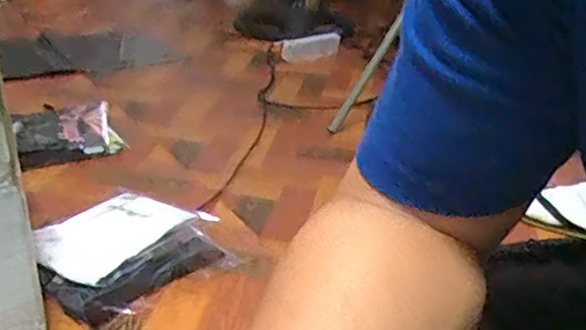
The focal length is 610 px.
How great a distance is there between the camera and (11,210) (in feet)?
2.234

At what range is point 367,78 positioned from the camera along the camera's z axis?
4.771ft

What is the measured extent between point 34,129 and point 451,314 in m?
1.166

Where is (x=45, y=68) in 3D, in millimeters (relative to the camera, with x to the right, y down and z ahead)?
(-679, -264, 1658)

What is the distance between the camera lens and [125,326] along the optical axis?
0.829 m

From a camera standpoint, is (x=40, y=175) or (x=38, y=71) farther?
(x=38, y=71)

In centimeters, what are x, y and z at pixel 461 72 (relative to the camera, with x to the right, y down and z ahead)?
(7.1, -3.9, 25.8)

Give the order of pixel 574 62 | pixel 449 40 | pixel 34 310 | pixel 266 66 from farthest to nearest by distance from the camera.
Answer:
pixel 266 66, pixel 34 310, pixel 449 40, pixel 574 62

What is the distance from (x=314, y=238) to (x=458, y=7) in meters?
0.127

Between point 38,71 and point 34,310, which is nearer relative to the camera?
point 34,310

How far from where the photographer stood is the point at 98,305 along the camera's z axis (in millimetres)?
837

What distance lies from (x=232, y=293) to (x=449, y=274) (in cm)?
65.2

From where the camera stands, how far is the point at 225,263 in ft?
3.155

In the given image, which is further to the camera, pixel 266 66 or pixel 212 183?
pixel 266 66

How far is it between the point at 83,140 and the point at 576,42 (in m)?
1.181

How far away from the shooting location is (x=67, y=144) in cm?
125.8

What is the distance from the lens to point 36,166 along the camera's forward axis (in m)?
1.192

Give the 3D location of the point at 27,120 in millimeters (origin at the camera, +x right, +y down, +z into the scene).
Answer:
(-553, -93, 1260)

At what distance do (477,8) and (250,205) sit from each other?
91.6 centimetres

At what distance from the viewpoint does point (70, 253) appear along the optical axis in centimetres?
91.8

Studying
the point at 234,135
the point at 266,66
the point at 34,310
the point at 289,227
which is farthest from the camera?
the point at 266,66

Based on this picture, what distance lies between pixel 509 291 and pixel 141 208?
2.458ft

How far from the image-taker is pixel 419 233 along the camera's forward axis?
295 millimetres
